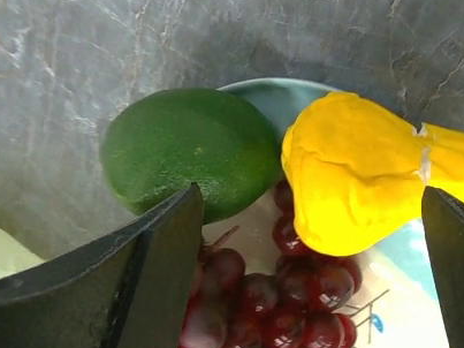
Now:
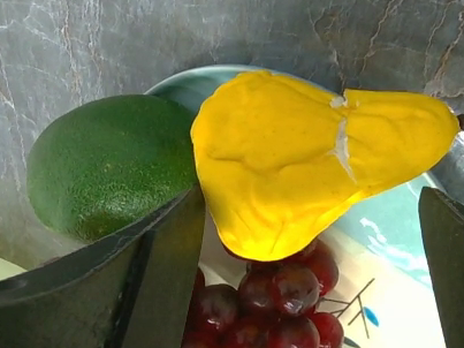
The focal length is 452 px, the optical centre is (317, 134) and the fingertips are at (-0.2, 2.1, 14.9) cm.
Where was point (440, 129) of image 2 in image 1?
out of view
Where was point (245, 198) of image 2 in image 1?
[343, 198]
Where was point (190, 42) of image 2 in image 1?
[269, 53]
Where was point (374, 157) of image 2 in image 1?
[451, 181]
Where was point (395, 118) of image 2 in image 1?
out of view
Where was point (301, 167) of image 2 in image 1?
[393, 179]
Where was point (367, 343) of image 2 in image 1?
out of view
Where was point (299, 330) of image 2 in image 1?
[328, 324]
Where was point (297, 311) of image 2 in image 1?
[333, 307]
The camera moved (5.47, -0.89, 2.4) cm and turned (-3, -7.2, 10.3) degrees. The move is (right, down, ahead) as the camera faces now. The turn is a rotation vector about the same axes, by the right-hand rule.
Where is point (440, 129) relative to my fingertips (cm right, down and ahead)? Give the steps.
Same point in image 1: out of view, so can't triangulate
Depth ≈ 13.7 cm
Right of the camera = (x - centre x) * depth / focal length = (440 - 317) * 13.7 / 452 = 3.7 cm
Down from the camera = (y - centre y) * depth / focal length = (129 - 134) * 13.7 / 452 = -0.2 cm
Offset = (right, down, depth) - fingertips = (3.7, -0.2, 13.7) - (-0.2, 2.1, 14.9) = (3.9, -2.3, -1.2) cm
Between the fingers? no
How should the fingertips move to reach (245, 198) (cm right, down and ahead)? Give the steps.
Same point in image 1: (343, 198)
Lens distortion: small
Without the rotation = (343, 198) rotated by (3, 7.2, -10.3) degrees = (409, 164)
Disparity in x = 409 - 245 = 164 px
Pixels from centre = 409 - 317 = 92 px
Depth = (focal length * move right - pixels from centre * move ahead) / disparity = (452 * 5.47 - 92 * 2.4) / 164 = (2472.44 - 220.8) / 164 = 2251.64 / 164 = 13.7 cm
Right of the camera = (x - centre x) * depth / focal length = (245 - 317) * 13.7 / 452 = -2.2 cm
Down from the camera = (y - centre y) * depth / focal length = (198 - 134) * 13.7 / 452 = 1.9 cm
Offset = (right, down, depth) - fingertips = (-2.2, 1.9, 13.7) - (-0.2, 2.1, 14.9) = (-2.0, -0.2, -1.2) cm
Between the fingers? maybe
